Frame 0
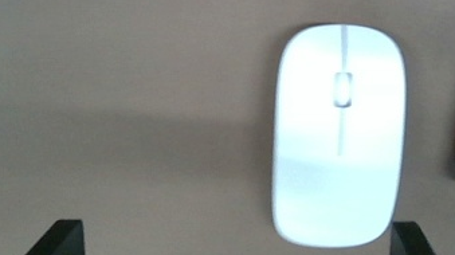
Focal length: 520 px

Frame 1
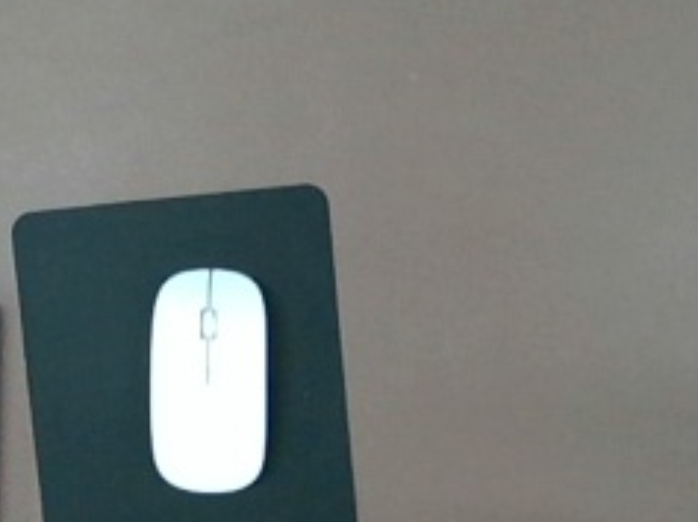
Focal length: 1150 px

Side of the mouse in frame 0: right.
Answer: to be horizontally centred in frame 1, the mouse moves right.
